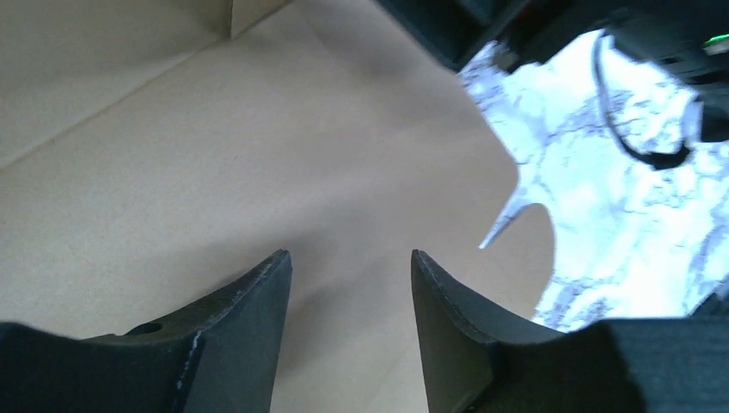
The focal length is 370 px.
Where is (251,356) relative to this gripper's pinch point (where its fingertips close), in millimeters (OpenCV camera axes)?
(-23, 19, -54)

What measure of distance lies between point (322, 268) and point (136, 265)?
0.268 feet

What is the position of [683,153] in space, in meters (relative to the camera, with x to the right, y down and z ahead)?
(0.152, -0.027, 0.177)

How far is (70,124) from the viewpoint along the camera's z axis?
0.148 m

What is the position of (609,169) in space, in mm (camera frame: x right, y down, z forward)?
(198, -34, 304)

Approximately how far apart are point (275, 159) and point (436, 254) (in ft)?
0.349

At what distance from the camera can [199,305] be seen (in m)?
0.090

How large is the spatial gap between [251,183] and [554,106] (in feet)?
0.767

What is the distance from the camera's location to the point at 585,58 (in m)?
0.307

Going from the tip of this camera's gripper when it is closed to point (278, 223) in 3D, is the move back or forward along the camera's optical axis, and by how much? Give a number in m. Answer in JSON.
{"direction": "forward", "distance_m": 0.032}

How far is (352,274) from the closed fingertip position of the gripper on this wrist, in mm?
48

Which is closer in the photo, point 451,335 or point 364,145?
point 451,335

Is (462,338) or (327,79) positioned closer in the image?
(462,338)

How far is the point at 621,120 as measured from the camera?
12.61 inches

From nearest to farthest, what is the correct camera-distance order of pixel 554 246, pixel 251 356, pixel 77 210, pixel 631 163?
pixel 251 356
pixel 77 210
pixel 554 246
pixel 631 163

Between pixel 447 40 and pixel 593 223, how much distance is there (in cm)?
22.4

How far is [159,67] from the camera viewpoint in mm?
165

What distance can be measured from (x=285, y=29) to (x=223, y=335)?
0.549 feet

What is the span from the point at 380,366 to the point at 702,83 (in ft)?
0.603

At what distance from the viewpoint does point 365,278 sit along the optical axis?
0.650 feet

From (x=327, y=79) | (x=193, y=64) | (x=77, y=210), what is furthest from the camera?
(x=327, y=79)

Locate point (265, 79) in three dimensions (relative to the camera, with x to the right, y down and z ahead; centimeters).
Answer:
(-5.1, -6.6, 18.6)

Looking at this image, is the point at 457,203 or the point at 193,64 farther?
the point at 457,203

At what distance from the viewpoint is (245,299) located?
9.3cm

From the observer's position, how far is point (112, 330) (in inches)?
5.80

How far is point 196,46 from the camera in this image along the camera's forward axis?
173mm

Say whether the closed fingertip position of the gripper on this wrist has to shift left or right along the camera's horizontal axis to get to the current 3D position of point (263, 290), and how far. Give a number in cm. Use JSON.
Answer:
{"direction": "left", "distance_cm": 2.3}
